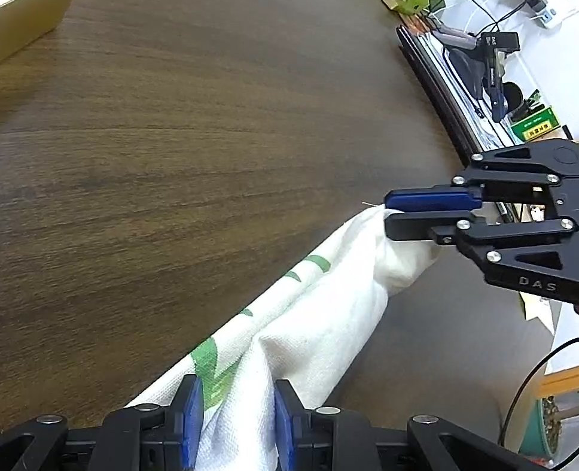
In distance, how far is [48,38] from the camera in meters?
0.188

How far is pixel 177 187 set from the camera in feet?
0.685

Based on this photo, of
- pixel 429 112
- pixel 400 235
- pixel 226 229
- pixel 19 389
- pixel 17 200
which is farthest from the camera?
pixel 429 112

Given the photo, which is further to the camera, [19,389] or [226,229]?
[226,229]

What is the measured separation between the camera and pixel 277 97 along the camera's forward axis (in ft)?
1.020

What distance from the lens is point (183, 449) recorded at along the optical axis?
98 millimetres

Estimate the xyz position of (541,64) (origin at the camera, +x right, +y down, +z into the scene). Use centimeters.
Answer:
(78.4, -53.9, 115.1)

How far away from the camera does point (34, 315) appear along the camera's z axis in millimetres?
136

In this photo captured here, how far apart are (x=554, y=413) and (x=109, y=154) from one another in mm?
2605

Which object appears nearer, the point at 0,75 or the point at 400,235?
the point at 0,75

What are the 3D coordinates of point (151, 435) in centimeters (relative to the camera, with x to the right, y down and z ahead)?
(-3.3, 4.9, 9.8)

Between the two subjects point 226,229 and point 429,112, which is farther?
point 429,112

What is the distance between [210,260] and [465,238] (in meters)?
0.145

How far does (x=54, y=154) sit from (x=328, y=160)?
0.659 feet

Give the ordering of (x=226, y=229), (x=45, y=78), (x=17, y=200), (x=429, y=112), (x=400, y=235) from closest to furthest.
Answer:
(x=17, y=200) < (x=45, y=78) < (x=226, y=229) < (x=400, y=235) < (x=429, y=112)

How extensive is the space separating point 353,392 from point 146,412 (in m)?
0.162

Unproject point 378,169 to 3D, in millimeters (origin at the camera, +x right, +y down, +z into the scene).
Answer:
(77, -57, 379)

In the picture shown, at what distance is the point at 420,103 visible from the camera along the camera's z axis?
0.578m

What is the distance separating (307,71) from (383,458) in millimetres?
333

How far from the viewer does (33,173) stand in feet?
0.514

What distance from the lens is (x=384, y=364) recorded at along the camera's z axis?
0.275 meters

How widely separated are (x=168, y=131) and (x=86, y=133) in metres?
0.048

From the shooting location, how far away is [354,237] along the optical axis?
0.843 feet
